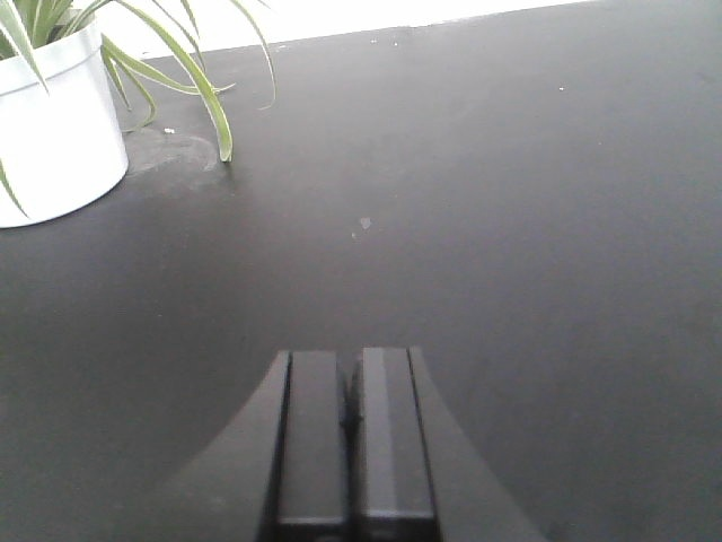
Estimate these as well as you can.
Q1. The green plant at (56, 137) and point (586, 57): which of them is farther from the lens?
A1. Point (586, 57)

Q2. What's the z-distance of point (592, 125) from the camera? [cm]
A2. 47.3 cm

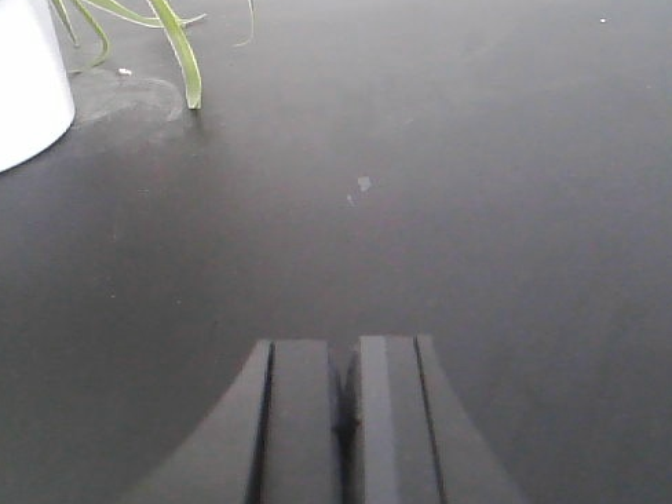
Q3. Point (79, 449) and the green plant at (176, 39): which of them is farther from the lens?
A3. The green plant at (176, 39)

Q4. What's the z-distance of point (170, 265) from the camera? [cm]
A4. 36.9 cm

